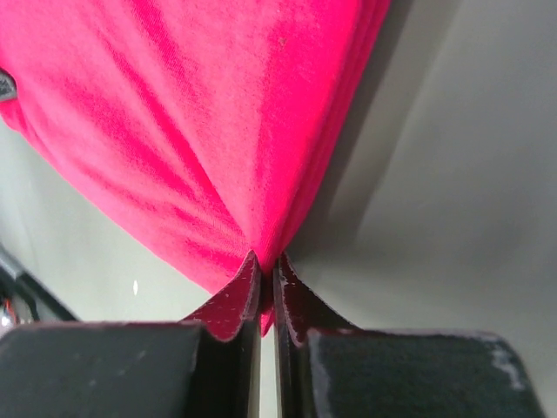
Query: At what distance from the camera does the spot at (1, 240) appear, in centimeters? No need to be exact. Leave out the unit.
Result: 41
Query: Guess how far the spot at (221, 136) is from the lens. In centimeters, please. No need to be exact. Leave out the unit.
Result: 14
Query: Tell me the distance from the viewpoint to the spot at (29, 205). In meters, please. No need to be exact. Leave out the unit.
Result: 0.31
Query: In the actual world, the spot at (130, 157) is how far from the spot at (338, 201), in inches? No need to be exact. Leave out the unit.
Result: 4
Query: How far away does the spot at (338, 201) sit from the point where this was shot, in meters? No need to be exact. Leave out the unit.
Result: 0.12
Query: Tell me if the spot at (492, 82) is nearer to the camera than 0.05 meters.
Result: Nope
